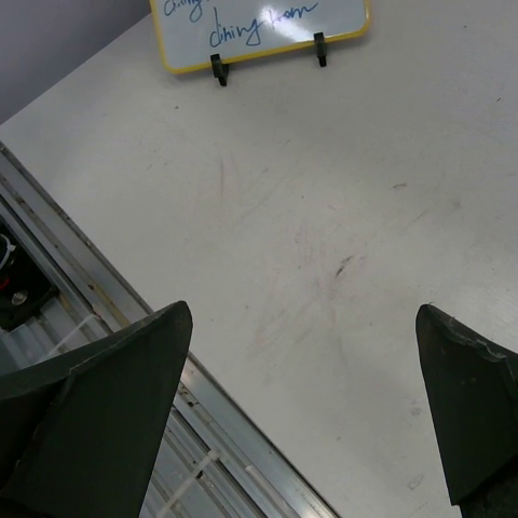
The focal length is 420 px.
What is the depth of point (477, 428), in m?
0.093
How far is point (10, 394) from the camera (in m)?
0.069
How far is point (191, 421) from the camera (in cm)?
38.6
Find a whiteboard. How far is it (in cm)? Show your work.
Position in the image: (196, 29)
Edge pixels: (158, 36), (352, 36)
Size in the image = 352 − 158 = 194 px
True size ≈ 27.6 cm
Depth = focal length × true size ÷ size in the image = 420 × 27.6 ÷ 194 = 59.8 cm
